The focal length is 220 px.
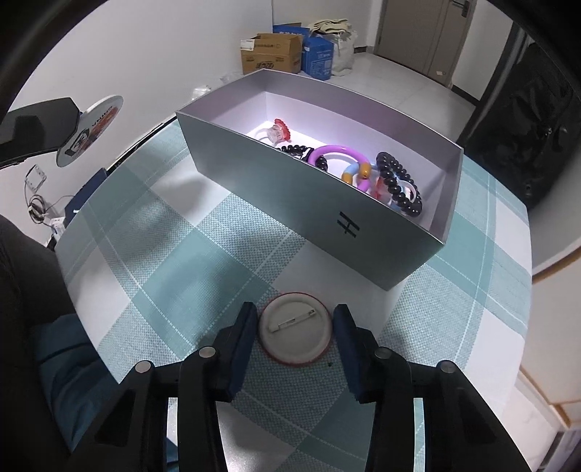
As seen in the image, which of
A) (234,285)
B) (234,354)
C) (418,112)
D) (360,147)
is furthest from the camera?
(418,112)

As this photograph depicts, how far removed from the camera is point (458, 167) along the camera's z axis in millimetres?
100

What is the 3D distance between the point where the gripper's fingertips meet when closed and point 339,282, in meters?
0.031

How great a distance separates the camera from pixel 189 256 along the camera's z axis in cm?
13.9

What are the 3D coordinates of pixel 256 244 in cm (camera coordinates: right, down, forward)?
(-2.6, -0.5, 14.5)

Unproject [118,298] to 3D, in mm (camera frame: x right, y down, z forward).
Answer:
(-129, 34, 122)

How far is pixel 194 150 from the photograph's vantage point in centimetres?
14.7

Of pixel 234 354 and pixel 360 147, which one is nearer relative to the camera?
pixel 234 354

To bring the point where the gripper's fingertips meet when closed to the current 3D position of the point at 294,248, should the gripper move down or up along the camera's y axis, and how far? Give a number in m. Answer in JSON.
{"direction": "up", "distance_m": 0.039}

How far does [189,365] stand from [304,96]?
0.203 m

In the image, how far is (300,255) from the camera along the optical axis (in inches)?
5.60

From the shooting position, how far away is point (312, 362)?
0.364 feet

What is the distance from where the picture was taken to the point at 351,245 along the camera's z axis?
0.119 metres

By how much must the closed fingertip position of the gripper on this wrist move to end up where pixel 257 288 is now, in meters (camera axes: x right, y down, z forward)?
(-0.025, -0.014, 0.002)

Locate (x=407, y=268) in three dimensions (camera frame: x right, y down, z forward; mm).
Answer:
(56, 8, 103)

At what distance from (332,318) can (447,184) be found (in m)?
0.111

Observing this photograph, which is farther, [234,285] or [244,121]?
[244,121]

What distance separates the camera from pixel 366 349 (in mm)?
80

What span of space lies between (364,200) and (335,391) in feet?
0.329

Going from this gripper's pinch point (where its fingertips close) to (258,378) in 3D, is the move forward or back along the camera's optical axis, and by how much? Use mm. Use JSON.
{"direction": "back", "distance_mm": 21}

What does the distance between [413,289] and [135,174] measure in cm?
26.3

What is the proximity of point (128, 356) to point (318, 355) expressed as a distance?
0.407 ft

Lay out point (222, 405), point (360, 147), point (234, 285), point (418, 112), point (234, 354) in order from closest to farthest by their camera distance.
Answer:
point (234, 354), point (222, 405), point (234, 285), point (360, 147), point (418, 112)

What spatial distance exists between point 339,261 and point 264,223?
0.057 meters

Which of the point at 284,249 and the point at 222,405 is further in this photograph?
the point at 284,249

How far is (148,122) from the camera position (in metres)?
0.717

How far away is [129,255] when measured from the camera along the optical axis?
0.137 meters
